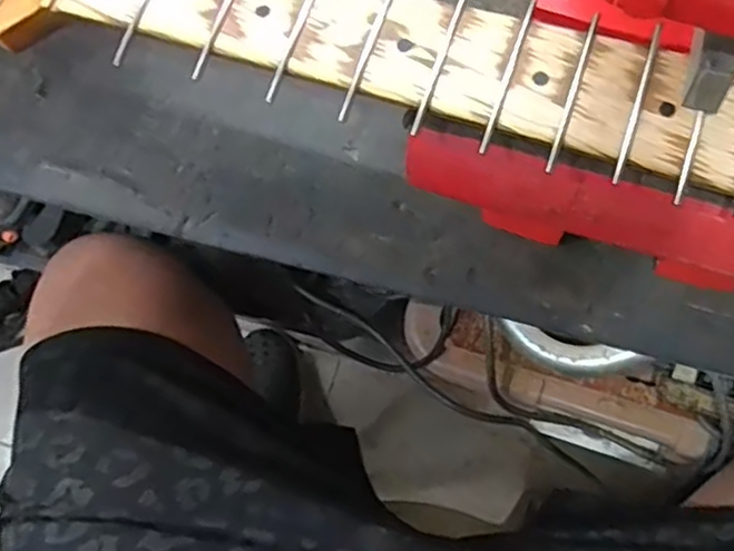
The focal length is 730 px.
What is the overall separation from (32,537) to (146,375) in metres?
0.123

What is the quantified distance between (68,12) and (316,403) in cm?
84.0

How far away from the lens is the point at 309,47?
292 millimetres

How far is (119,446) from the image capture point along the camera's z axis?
539 mm

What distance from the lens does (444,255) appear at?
351mm

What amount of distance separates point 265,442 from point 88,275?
197mm

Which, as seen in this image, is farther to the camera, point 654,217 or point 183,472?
point 183,472

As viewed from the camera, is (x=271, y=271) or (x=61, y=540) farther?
(x=271, y=271)

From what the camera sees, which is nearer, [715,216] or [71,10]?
[715,216]

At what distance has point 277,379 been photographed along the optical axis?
1081mm

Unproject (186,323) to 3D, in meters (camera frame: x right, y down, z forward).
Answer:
(-0.141, 0.038, 0.621)

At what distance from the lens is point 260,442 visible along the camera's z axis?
1.795 feet

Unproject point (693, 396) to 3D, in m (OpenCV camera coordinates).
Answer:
(0.292, 0.108, 0.613)

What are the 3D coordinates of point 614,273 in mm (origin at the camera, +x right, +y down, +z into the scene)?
(119, -1, 334)

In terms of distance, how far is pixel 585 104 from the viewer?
26.1cm

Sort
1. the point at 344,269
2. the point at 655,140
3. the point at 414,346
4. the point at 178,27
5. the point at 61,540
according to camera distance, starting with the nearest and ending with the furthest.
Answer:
the point at 655,140 → the point at 178,27 → the point at 344,269 → the point at 61,540 → the point at 414,346

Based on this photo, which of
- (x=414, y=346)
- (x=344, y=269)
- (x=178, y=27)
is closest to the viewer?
(x=178, y=27)

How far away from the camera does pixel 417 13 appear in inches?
11.24

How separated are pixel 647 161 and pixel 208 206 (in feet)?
0.720

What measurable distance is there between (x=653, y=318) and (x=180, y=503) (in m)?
0.349

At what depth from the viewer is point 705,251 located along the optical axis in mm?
268

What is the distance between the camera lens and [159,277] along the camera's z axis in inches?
24.49

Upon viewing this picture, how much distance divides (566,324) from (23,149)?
0.286 metres
